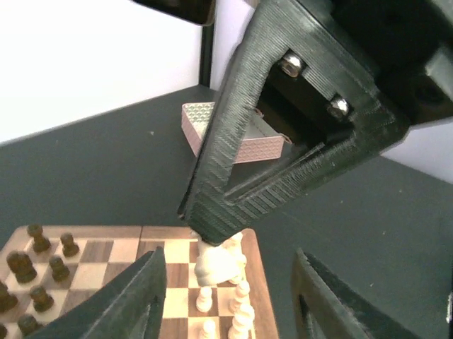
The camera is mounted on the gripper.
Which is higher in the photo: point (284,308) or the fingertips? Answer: The fingertips
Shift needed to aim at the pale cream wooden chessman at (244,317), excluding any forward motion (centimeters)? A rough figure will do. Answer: right by 1, down by 13
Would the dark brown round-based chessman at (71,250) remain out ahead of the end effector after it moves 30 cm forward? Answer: No
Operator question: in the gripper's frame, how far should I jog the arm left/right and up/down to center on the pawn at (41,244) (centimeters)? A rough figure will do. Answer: left by 20, down by 13
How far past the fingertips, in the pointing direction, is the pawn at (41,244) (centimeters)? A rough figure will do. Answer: 16
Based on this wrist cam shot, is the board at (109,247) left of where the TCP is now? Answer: Yes
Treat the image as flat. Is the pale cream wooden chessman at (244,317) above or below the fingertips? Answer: Below
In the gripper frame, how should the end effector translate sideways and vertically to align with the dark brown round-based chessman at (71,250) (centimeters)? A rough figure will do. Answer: left by 17, down by 13
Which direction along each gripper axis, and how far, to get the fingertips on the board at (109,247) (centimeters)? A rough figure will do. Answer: left by 14, down by 14, forward by 17
